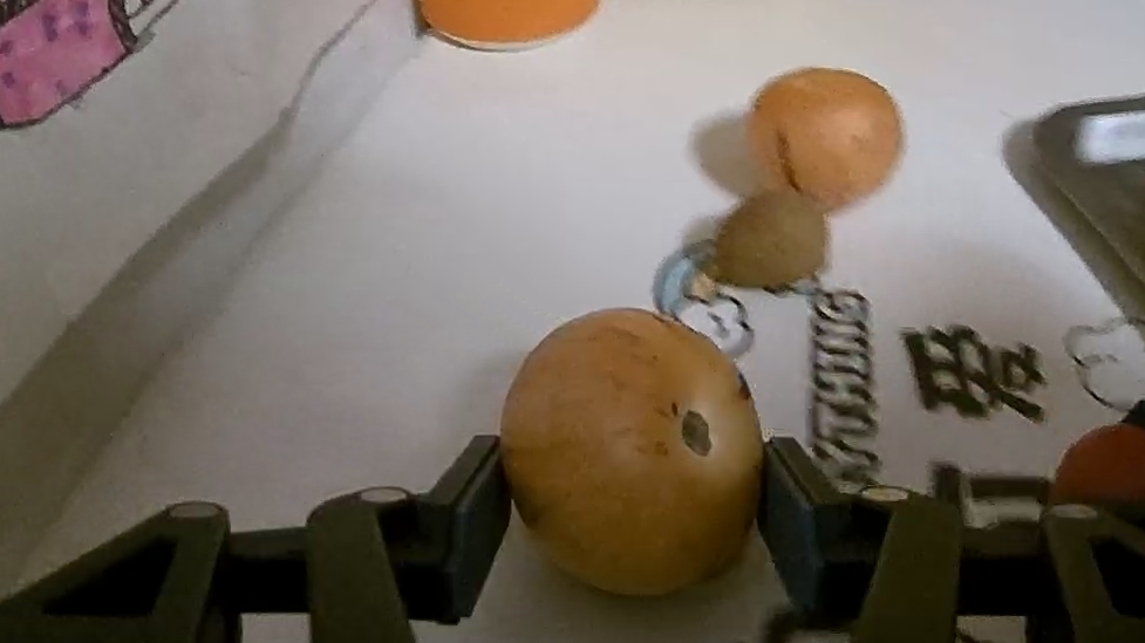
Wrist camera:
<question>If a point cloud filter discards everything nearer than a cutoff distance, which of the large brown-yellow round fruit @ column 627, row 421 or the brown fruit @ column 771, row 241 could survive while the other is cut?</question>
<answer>the brown fruit</answer>
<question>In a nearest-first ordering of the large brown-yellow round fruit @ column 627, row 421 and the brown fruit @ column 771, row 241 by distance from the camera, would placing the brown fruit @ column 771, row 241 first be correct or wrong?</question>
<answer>wrong</answer>
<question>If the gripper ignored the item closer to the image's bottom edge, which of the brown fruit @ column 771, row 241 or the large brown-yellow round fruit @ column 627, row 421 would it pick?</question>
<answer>the brown fruit</answer>
